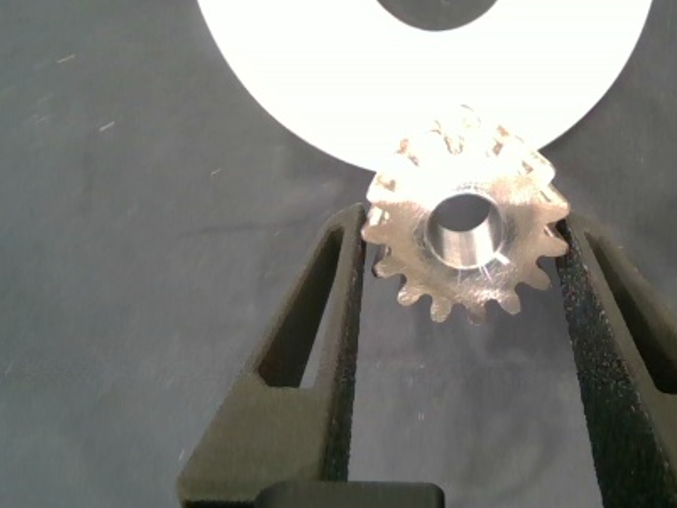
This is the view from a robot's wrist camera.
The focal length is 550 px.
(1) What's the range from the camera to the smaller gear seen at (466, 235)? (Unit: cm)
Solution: around 11.4cm
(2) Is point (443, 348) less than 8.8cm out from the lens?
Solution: no
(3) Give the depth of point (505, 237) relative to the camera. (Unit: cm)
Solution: around 10.6cm
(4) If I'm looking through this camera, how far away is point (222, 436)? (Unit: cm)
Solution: around 7.2cm
